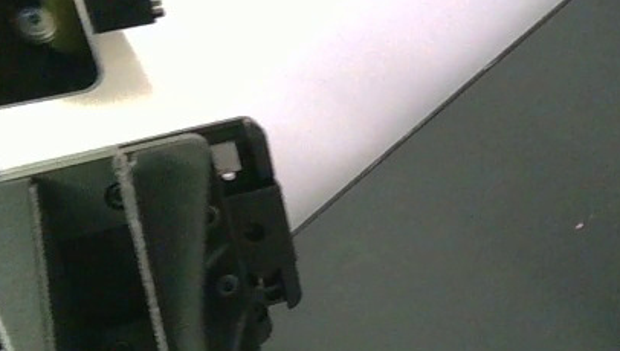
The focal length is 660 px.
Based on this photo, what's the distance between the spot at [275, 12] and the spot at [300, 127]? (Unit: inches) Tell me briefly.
About 5.5 inches apart.
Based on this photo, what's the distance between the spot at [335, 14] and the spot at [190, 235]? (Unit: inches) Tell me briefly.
About 25.6 inches apart.
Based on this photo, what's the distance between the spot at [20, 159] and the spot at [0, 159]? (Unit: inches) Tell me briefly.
About 0.2 inches apart.
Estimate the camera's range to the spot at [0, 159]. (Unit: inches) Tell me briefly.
It's 8.1 inches away.
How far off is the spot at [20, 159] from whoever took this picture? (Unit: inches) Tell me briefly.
That's 8.1 inches.
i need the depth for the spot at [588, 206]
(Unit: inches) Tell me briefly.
22.2 inches.
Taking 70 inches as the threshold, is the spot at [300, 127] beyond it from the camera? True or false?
false
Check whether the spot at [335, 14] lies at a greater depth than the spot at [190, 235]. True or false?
true
